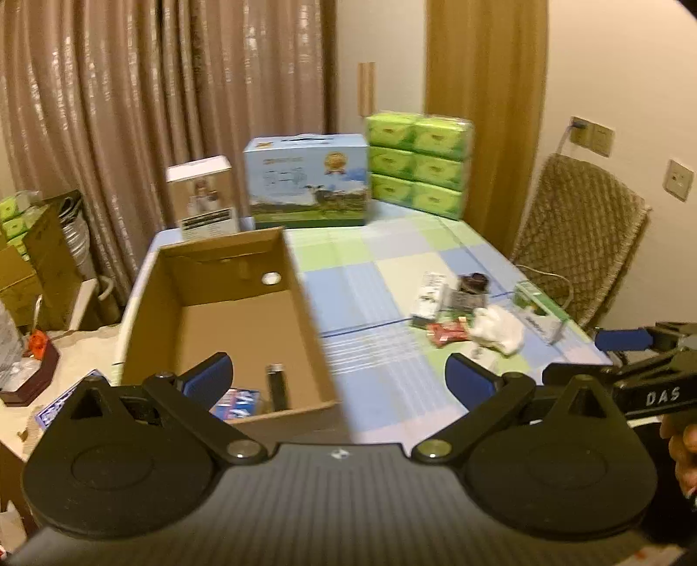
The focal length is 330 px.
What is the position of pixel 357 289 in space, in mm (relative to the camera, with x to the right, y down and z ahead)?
(32, 24, 596)

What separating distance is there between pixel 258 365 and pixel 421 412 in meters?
0.24

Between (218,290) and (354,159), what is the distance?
0.40 meters

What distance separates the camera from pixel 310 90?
1401 mm

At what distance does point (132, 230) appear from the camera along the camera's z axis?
57.93 inches

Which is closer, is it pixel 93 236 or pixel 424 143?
pixel 424 143

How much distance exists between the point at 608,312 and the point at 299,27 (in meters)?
1.75

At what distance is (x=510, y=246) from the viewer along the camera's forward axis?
3.847 feet

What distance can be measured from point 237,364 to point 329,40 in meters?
1.51

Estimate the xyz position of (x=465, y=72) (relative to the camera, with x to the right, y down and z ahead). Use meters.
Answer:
(0.357, -0.582, 0.745)

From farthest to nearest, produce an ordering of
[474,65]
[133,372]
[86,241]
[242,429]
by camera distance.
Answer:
[86,241] → [474,65] → [133,372] → [242,429]

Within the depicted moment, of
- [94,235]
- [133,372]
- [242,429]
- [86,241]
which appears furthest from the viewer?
[94,235]

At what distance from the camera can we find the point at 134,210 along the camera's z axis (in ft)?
4.73

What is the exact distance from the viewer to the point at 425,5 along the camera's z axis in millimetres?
612

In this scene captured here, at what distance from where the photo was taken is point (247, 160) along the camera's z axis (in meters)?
0.67

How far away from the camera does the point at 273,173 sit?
0.69 m

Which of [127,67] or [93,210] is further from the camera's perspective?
[93,210]

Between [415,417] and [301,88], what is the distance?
1.52 metres

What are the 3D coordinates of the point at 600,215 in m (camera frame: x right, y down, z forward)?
(0.773, -0.180, 0.724)

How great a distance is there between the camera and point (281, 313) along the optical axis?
53.8 centimetres

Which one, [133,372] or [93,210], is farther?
[93,210]

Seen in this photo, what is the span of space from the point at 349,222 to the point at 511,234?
759mm

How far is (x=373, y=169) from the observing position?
0.86m
